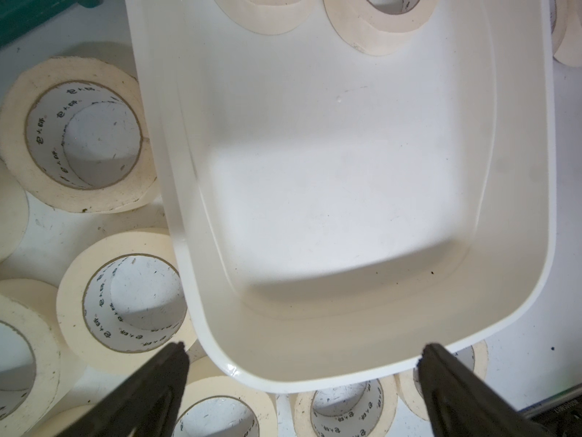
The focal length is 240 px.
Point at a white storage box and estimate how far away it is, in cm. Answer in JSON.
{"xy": [357, 178], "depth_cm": 27.5}
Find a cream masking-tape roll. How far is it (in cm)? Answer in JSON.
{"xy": [18, 366], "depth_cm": 22.0}
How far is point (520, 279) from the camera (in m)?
0.233
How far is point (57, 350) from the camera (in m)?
0.195
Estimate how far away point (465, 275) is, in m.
0.275
